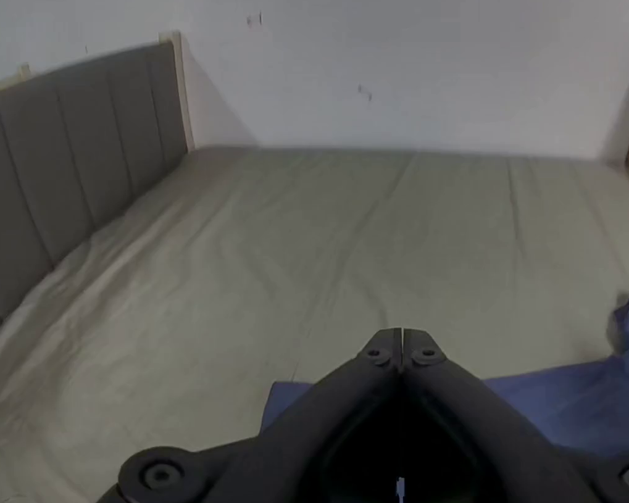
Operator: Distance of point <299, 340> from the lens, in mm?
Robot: Looks like 464 mm.
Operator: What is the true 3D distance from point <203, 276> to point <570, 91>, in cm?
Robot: Roughly 108.6 cm.
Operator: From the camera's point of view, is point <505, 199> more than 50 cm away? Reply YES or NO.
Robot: YES
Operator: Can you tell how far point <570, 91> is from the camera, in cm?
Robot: 76.7 cm or so.
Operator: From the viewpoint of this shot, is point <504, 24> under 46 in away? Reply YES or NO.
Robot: YES
